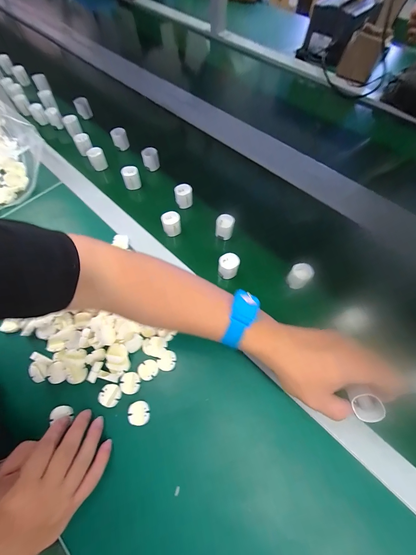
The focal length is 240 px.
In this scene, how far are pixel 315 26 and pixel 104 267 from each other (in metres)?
0.98

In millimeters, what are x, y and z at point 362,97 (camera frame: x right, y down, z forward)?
(409, -477, 677)

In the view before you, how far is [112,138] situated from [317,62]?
26.25 inches

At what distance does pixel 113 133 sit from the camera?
537mm

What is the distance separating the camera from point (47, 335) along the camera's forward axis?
0.34m

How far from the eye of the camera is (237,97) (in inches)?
55.89

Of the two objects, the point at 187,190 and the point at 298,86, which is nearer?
the point at 187,190

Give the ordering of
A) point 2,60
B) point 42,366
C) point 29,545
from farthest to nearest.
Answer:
1. point 2,60
2. point 42,366
3. point 29,545

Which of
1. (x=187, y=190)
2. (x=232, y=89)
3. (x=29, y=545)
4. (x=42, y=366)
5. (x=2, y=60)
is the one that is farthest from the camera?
(x=232, y=89)

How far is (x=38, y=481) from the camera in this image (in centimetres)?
22.9

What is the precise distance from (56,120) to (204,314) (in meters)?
0.64

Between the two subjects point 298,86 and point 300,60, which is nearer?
point 300,60

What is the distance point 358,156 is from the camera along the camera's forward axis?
0.82 meters

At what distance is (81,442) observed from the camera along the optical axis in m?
0.27

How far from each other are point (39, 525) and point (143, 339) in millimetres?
208

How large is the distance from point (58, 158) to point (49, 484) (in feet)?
1.94

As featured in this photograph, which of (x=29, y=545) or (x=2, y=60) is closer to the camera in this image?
(x=29, y=545)

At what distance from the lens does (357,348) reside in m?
0.23

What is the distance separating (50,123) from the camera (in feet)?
1.97

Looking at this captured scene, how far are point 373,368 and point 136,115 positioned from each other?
3.482ft

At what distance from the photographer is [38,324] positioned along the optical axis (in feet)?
1.14

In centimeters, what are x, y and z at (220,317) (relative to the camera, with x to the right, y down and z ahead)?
(1.3, 4.7, 27.1)

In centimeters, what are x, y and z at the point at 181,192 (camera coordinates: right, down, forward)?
(-5.6, -16.6, 48.1)
